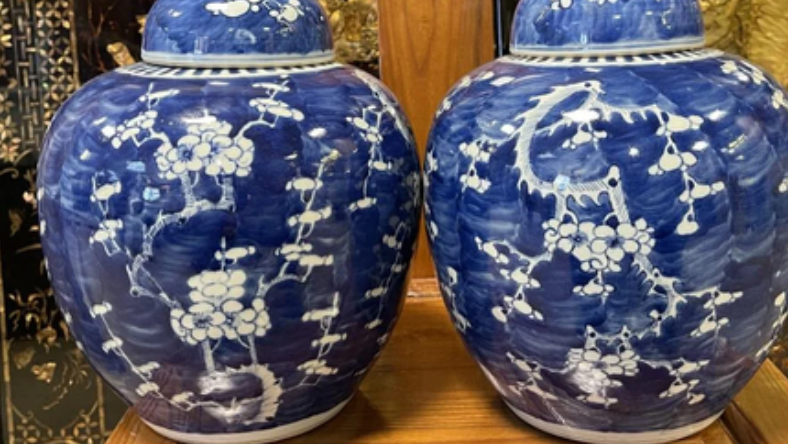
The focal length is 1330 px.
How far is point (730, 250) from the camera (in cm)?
87.0
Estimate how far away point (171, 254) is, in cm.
88.1
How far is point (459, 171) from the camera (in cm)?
91.1
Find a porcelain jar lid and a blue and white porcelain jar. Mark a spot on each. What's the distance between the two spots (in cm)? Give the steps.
Porcelain jar lid: pixel (607, 15), depth: about 90.6 cm
Blue and white porcelain jar: pixel (616, 211), depth: about 85.5 cm
Offset across the image: about 13.1 cm
Depth offset = 90.6 - 85.5 = 5.1 cm
Distance = sqrt(offset across the image^2 + depth offset^2) = sqrt(13.1^2 + 5.1^2) = 14.1 cm
